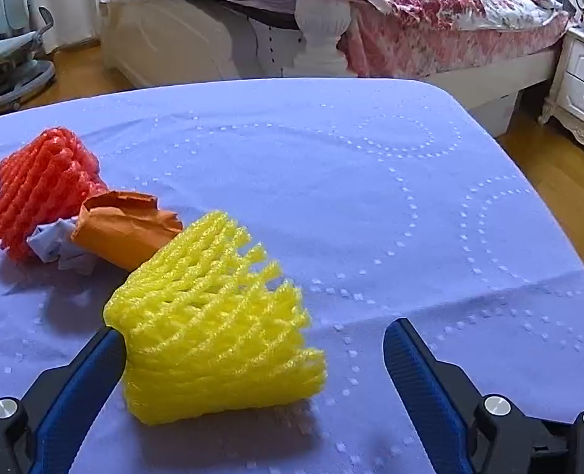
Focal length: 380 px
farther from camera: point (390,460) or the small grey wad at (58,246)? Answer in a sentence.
The small grey wad at (58,246) is the farther one.
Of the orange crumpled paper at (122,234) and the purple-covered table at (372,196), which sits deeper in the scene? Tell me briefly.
the purple-covered table
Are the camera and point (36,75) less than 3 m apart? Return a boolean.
true
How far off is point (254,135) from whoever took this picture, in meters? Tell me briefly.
Roughly 0.266 m from the viewpoint.
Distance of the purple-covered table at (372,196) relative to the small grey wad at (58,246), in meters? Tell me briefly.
~0.169 m
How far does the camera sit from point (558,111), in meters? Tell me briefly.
Roughly 1.519 m.
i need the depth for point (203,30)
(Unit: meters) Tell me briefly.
0.848 m, roughly.
